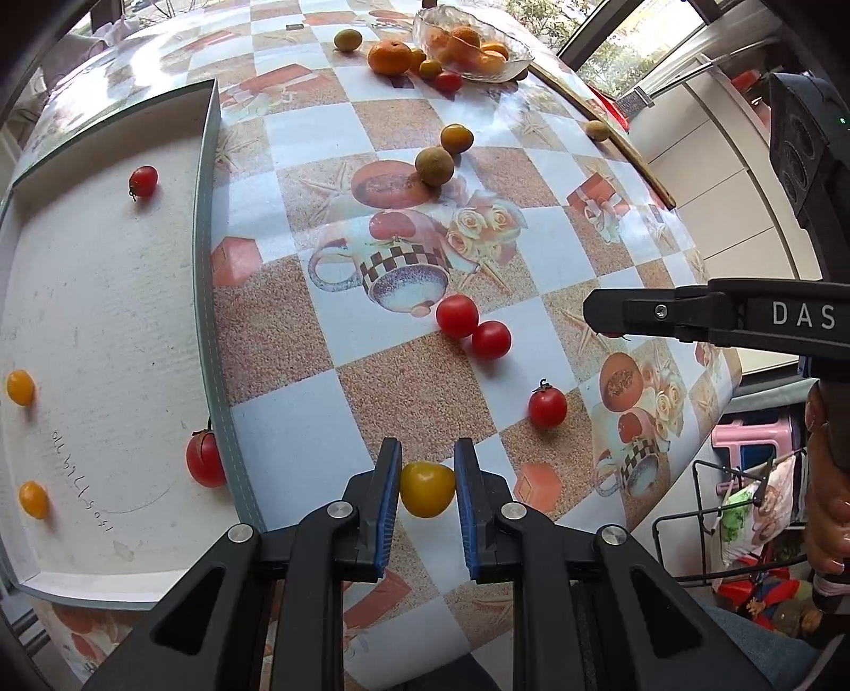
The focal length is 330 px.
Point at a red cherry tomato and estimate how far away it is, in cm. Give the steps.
Location: (547, 404)
Opposite edges: (536, 426), (559, 389)
Apparent span = sqrt((559 - 536)**2 + (426 - 389)**2) = 44 px
Real span ~ 2.3 cm
Depth = focal length * real span / apparent span = 330 * 2.3 / 44 = 17.2 cm
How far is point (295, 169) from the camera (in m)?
0.160
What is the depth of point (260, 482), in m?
0.127
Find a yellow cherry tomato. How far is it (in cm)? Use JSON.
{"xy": [426, 483], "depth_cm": 10.8}
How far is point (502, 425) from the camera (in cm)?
17.0
